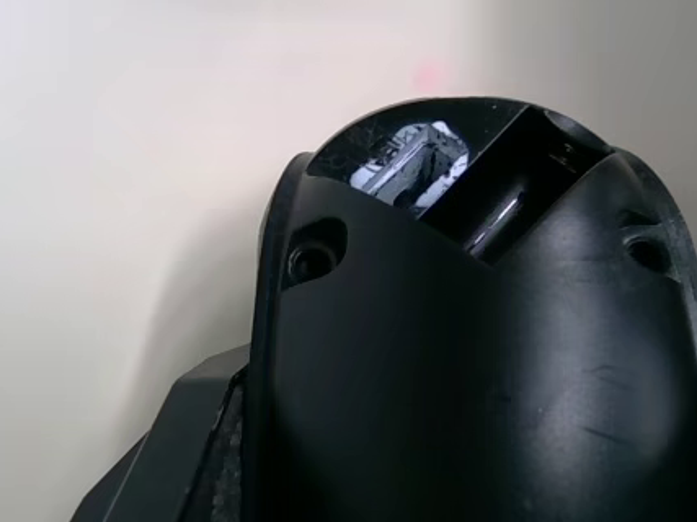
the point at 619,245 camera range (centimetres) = 7.9
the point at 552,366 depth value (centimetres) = 7.3
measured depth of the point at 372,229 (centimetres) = 8.0
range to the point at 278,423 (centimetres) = 7.2
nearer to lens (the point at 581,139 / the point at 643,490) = point at 643,490
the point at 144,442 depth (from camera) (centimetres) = 6.8
